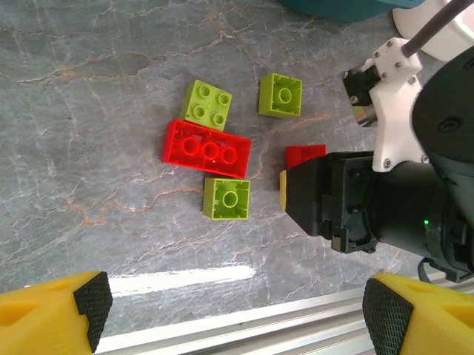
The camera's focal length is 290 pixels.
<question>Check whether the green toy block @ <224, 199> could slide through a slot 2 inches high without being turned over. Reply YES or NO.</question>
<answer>YES</answer>
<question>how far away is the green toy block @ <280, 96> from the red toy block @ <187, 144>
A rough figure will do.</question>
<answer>4 inches</answer>
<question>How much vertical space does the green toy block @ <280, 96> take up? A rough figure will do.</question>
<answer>1 inch</answer>
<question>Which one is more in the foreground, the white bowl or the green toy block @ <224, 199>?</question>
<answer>the green toy block</answer>
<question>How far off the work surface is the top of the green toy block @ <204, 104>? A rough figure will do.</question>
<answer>1 inch</answer>
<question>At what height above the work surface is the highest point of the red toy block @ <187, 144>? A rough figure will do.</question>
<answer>1 inch</answer>
